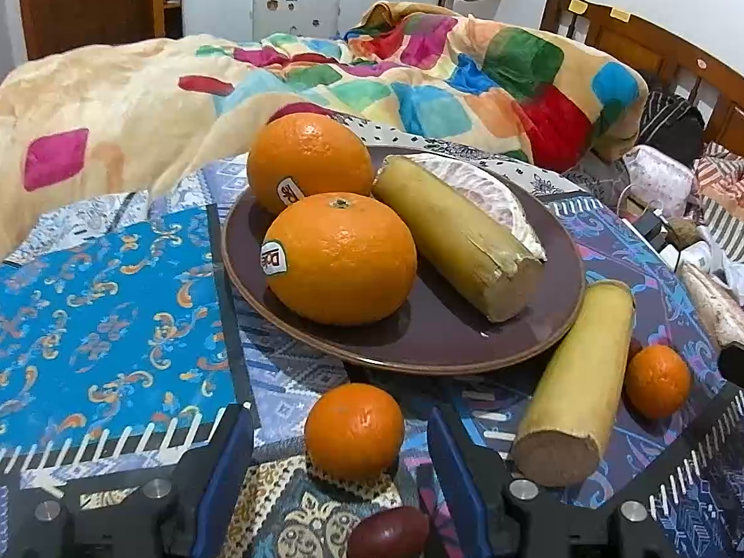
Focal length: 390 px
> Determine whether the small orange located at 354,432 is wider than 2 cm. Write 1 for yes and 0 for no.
1
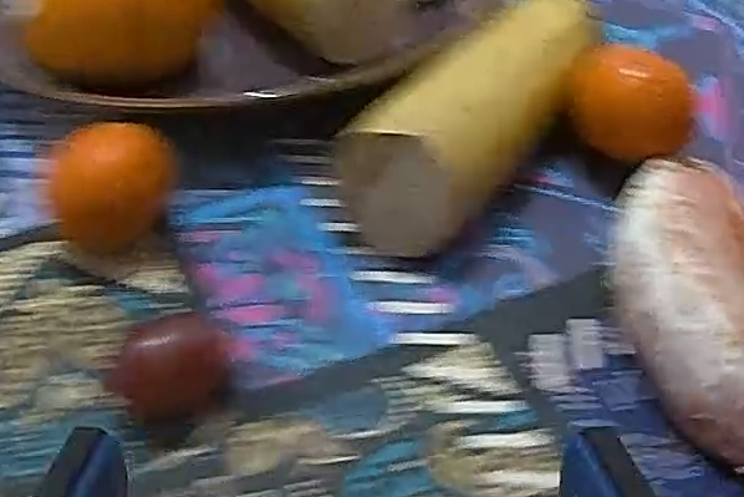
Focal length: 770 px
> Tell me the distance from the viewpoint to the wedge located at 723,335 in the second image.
13.3 cm
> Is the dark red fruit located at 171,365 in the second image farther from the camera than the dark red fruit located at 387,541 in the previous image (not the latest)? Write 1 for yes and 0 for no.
1
